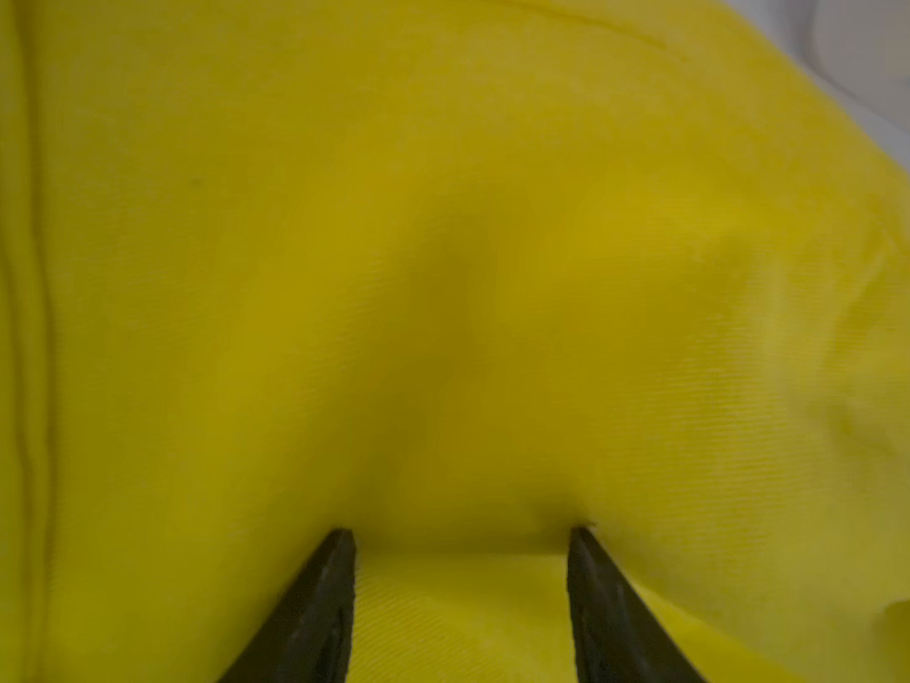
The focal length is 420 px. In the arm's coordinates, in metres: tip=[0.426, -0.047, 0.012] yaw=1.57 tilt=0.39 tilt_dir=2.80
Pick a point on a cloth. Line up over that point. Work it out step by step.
Cloth: pixel (411, 193)
Where the gripper would land: (433, 550)
Error right in the picture ≈ -0.004 m
Error up in the picture ≈ 0.074 m
Picture right, in the arm's axes = (cos(yaw), sin(yaw)) = (cos(1.57), sin(1.57)) = (0.001, 1.000)
Picture up, in the arm's axes = (-sin(yaw), cos(yaw)) = (-1.000, 0.001)
Move = error right × picture right + error up × picture up = -0.004 × (0.001, 1.000) + 0.074 × (-1.000, 0.001) = (-0.074, -0.004) m
Goal = tip + move = (0.426, -0.047) + (-0.074, -0.004) = (0.352, -0.051) m
Distance to move = √((-0.074)² + (-0.004)²) = 0.074 m
Lined up to begin with (within 0.02 m)? 0.074 ≥ 0.02, so no
